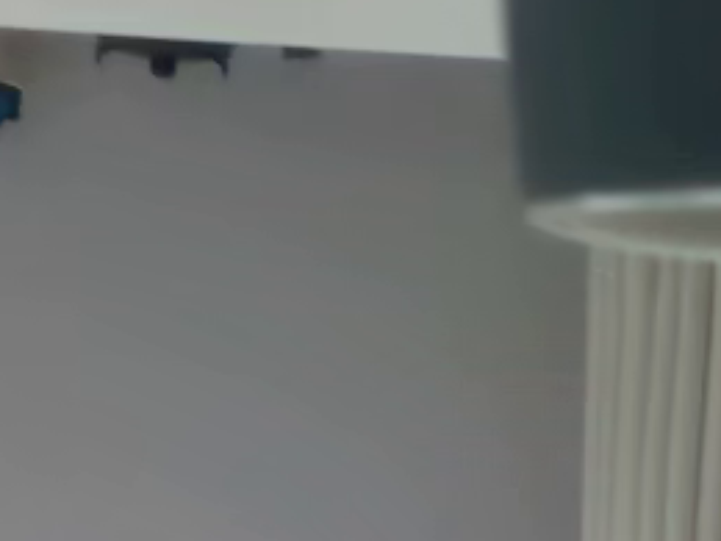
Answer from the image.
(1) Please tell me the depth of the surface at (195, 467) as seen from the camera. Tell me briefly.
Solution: About 1.36 meters.
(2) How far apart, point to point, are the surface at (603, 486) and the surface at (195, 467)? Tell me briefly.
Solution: About 0.32 meters.
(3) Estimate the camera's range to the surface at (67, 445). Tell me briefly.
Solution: Close to 1.35 meters.
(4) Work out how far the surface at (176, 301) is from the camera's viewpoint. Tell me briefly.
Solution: Roughly 1.36 meters.
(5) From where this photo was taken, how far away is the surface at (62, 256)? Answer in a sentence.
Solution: The camera is 1.35 meters from the surface at (62, 256).
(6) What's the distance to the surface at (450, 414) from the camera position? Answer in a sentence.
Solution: I'd estimate 1.38 meters.
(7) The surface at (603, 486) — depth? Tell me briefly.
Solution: Approximately 1.29 meters.
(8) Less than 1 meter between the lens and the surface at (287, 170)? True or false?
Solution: False
